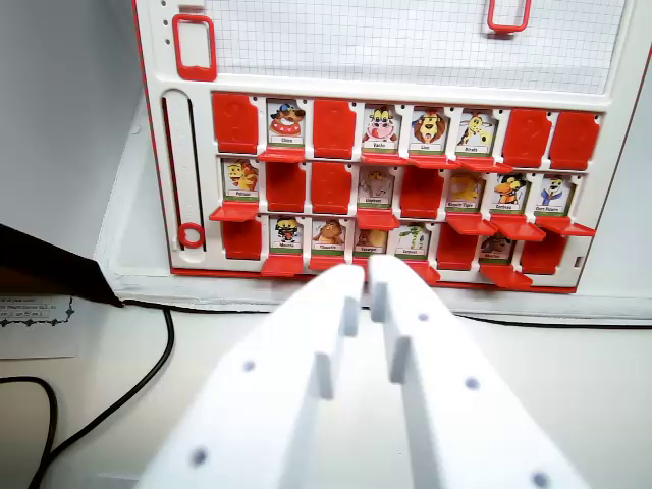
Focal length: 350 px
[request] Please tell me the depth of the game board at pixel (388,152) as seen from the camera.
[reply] Relative to the camera, the game board at pixel (388,152) sits at a depth of 9.7 inches.
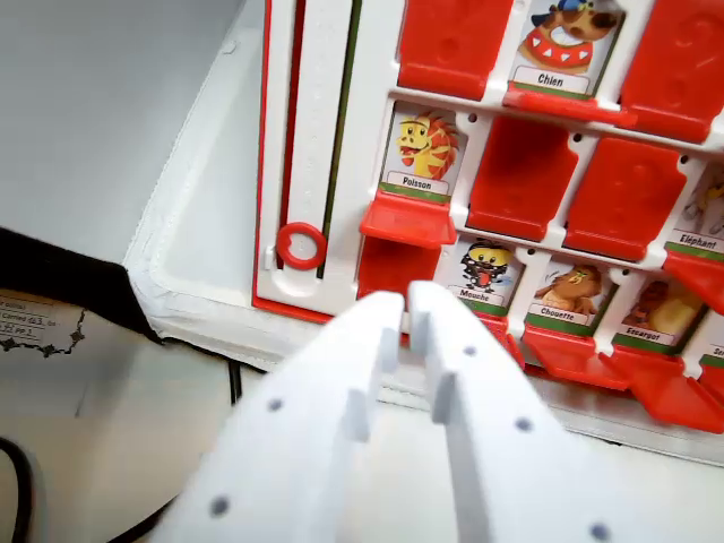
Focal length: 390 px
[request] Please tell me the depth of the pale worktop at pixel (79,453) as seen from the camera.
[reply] Relative to the camera, the pale worktop at pixel (79,453) sits at a depth of 6.4 inches.
